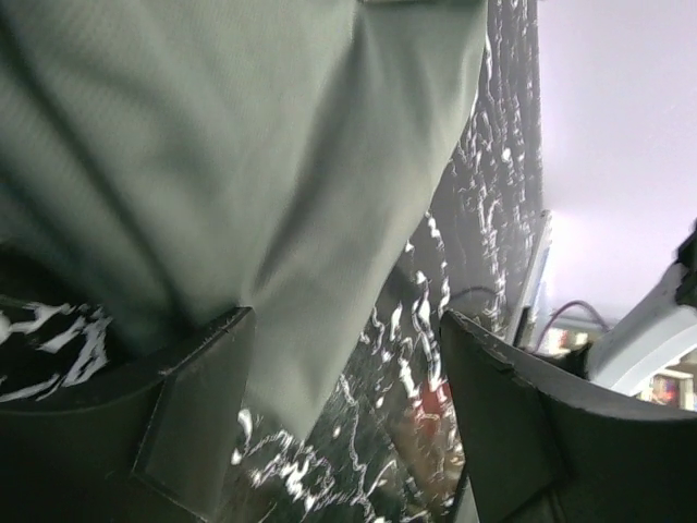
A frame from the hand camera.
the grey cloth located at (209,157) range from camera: 4.9 in
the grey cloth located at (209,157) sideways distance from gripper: Left: 1.6 in
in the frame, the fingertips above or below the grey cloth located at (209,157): Below
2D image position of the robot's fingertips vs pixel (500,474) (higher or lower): Higher
